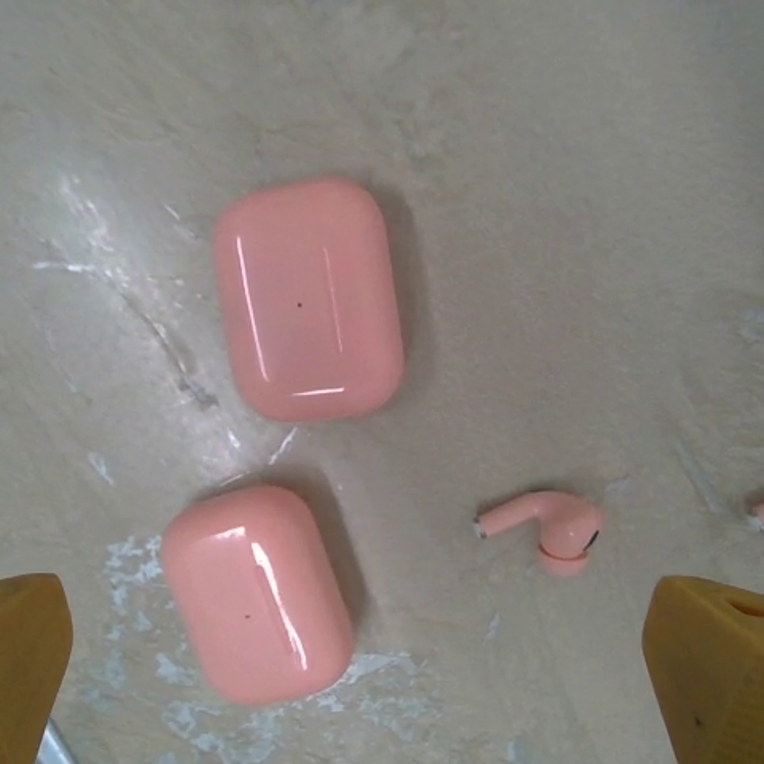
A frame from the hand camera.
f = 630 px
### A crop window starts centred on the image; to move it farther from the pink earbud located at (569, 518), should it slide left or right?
left

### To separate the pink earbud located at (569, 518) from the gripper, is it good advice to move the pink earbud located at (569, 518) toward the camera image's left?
no

